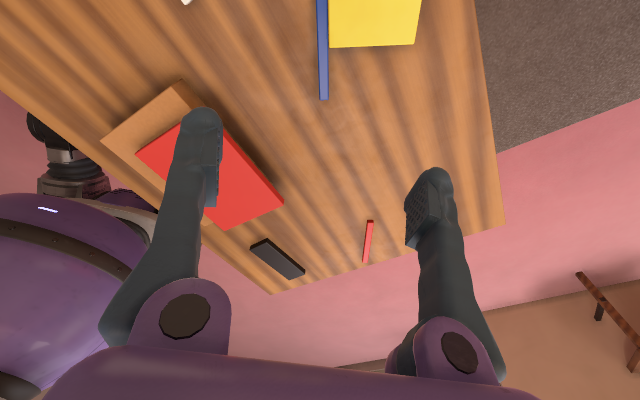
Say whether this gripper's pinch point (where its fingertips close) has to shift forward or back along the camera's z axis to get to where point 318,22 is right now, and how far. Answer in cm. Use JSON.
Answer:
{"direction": "forward", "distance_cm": 15.3}

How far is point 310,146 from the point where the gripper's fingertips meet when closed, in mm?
274

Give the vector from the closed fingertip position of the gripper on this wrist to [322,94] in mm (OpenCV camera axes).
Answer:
(2, -120, 204)

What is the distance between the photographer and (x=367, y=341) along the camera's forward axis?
8.082 ft

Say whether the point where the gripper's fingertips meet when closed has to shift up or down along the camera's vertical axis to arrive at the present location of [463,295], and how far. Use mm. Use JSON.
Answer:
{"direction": "down", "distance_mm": 50}

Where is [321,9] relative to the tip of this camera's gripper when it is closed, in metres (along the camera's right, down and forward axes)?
(0.000, -0.189, 0.145)

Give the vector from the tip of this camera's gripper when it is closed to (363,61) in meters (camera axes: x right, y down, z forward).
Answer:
(0.053, -0.154, 0.187)

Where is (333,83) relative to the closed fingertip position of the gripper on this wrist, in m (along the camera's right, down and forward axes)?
(0.016, -0.134, 0.204)

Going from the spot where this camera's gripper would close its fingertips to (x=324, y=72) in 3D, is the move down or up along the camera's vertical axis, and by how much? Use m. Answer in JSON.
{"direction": "up", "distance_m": 0.140}

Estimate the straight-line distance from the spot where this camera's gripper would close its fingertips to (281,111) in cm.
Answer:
26.0

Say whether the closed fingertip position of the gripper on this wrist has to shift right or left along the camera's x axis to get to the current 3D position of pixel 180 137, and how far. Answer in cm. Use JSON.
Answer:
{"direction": "left", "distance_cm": 5.7}

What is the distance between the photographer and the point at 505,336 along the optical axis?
6.110ft

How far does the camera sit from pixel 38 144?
112.4cm

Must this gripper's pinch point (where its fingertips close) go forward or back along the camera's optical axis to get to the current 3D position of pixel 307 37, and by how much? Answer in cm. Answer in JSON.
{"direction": "forward", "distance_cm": 17.1}

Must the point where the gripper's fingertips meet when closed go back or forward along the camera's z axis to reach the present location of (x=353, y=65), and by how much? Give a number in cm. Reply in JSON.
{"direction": "forward", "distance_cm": 19.0}

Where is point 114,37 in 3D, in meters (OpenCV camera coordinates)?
(-0.248, -0.196, 0.309)

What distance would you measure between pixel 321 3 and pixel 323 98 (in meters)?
0.10

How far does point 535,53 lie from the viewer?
0.86 m
